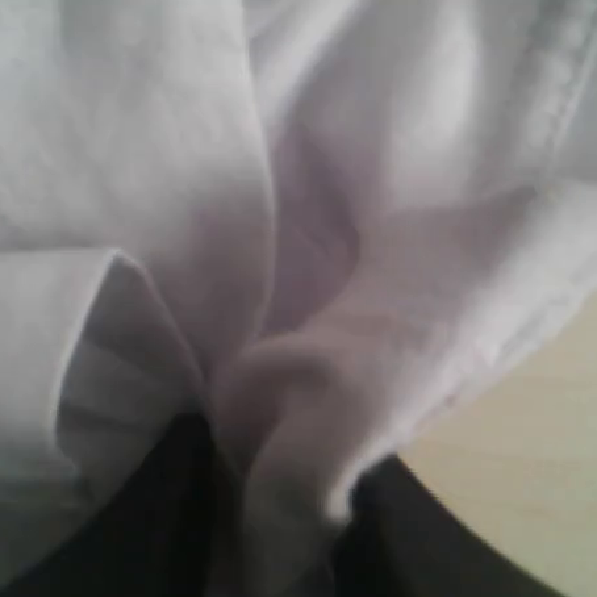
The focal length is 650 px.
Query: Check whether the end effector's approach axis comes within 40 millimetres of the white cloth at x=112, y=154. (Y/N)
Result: N
